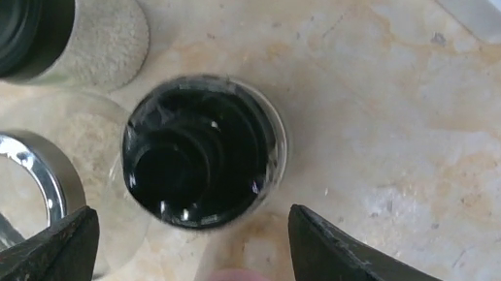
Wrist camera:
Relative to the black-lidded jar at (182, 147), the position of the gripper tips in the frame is lower.
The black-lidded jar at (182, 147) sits 0.115 m from the camera.
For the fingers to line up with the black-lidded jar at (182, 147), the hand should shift 0.002 m to the left.
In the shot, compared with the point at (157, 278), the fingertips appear higher.
